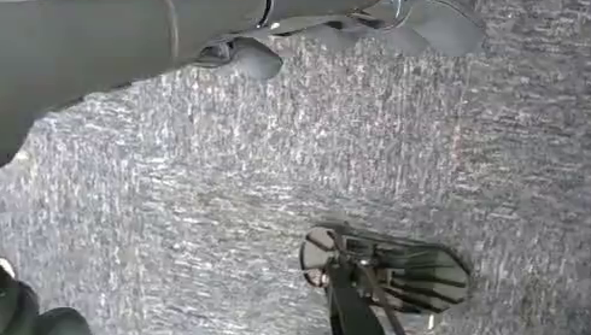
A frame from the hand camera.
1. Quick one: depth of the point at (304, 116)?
Roughly 0.711 meters from the viewpoint.
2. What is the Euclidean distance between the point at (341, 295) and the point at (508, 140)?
Close to 0.274 meters.
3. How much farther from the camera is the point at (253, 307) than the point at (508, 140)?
The point at (253, 307) sits 0.216 meters further back.
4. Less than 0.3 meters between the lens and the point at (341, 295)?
No
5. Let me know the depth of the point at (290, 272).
Approximately 0.781 meters.
